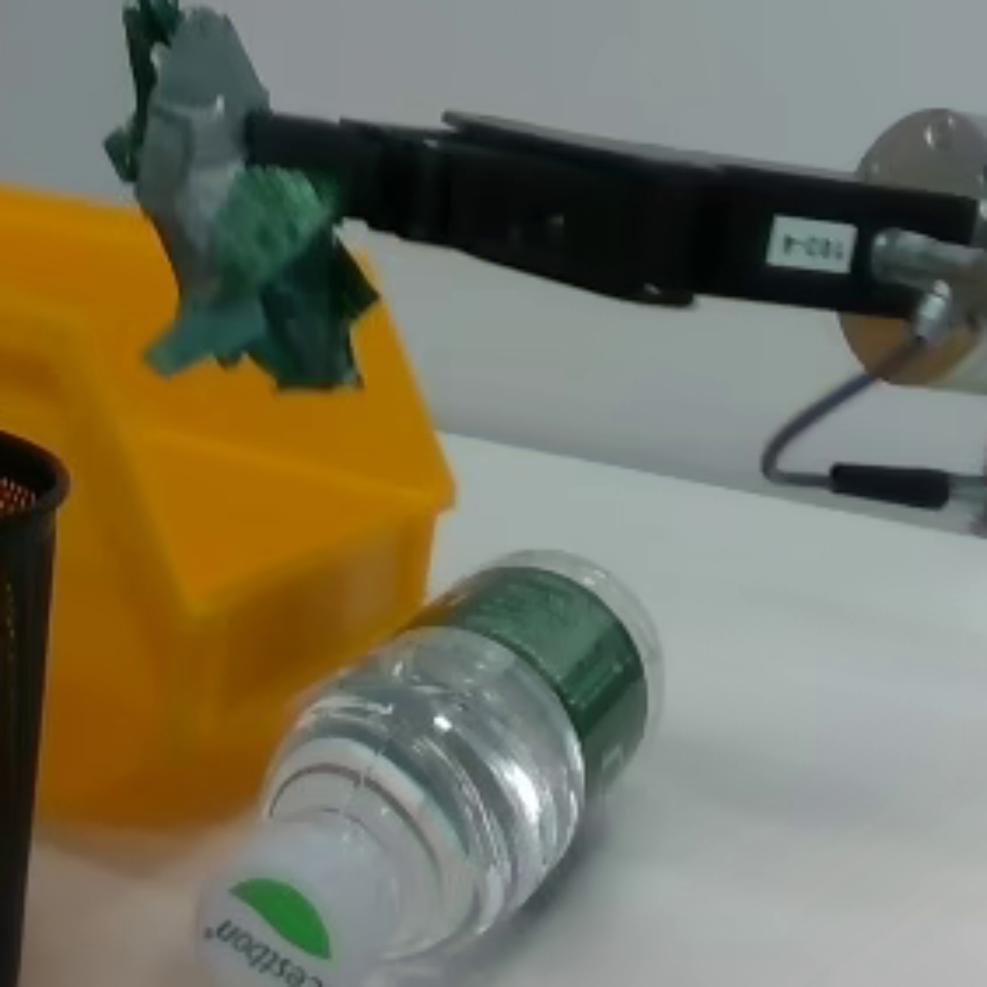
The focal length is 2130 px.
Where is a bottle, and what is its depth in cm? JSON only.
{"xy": [428, 824], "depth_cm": 40.9}
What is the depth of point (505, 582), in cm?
49.7
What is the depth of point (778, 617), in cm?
69.2
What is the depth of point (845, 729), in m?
0.598
